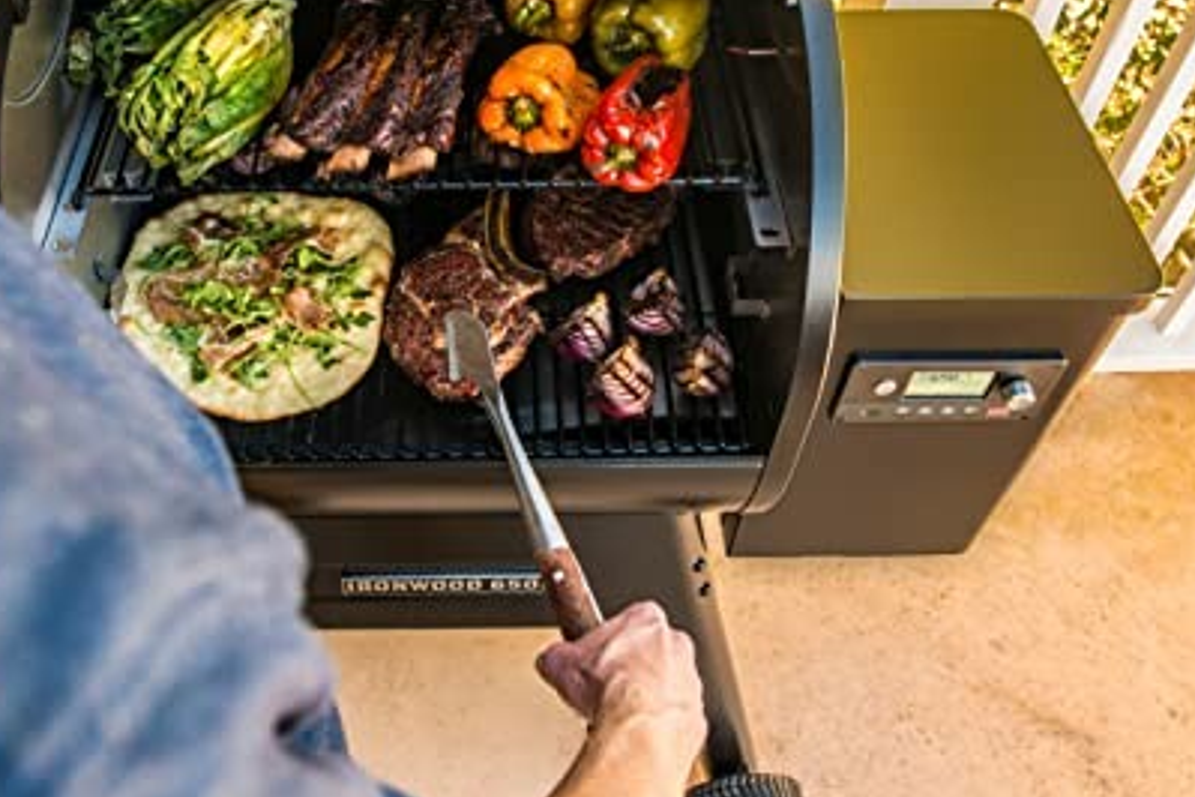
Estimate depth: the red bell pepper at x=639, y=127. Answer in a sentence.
As far as I can tell, the red bell pepper at x=639, y=127 is 1.37 metres from the camera.
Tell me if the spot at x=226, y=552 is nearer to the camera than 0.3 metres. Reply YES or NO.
NO
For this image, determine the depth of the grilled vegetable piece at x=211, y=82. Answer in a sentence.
The estimated depth of the grilled vegetable piece at x=211, y=82 from the camera is 1.40 metres.
